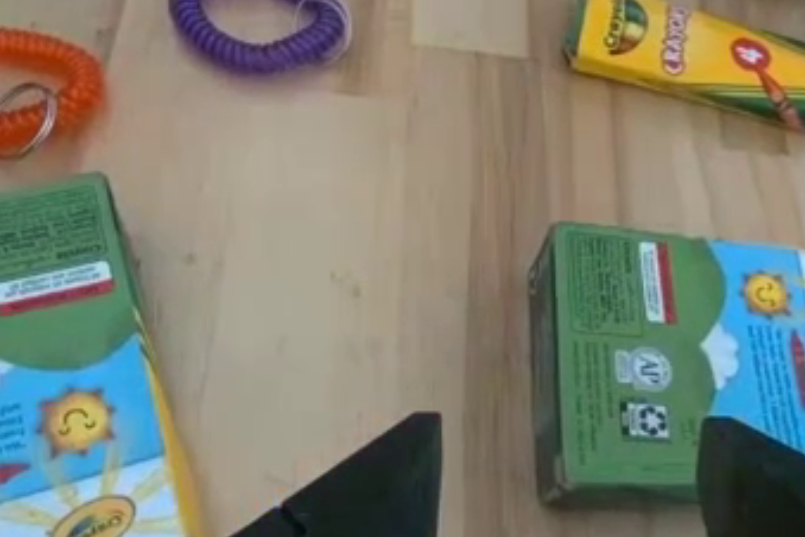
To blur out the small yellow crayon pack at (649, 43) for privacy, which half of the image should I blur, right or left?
Right
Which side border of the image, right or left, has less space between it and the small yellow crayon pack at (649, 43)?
Right
